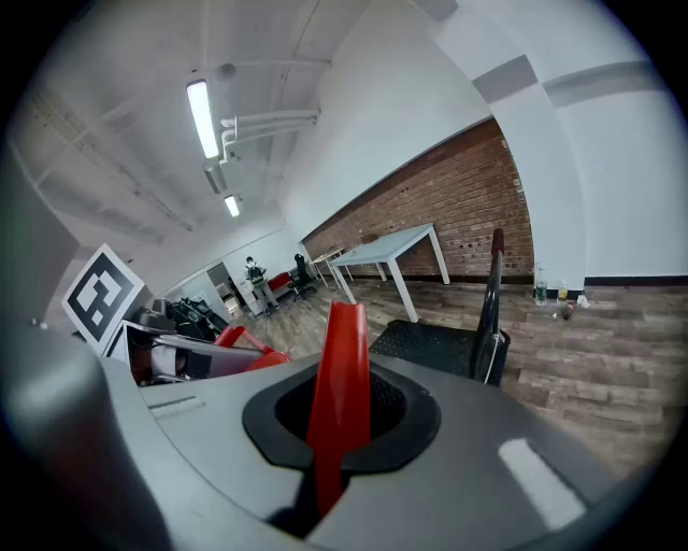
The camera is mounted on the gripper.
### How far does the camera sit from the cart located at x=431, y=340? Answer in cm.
That's 94.5 cm.

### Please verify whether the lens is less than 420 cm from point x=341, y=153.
Yes.

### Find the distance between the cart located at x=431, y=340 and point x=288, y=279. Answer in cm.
I get 431.6 cm.

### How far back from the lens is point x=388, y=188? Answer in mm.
Close to 1748 mm.

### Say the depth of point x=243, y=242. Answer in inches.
Roughly 179.1 in from the viewpoint.

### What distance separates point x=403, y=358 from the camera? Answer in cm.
Roughly 92.7 cm.

